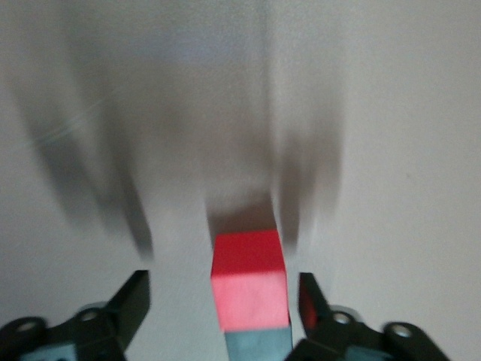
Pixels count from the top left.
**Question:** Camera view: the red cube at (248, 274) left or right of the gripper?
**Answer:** right

